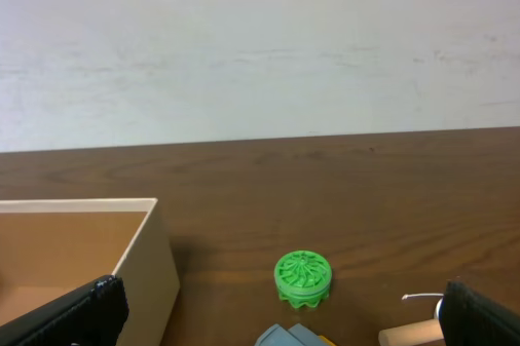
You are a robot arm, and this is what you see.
> If the picture were mirrored horizontally, on which side of the wooden handle at (x=415, y=334) would the green ribbed disc at (x=303, y=270) show up, right or left?
Right.
> The wooden handle at (x=415, y=334) should sit in the middle of the final image. Trimming is not allowed, only adding canvas: which side, right or left?
Right.
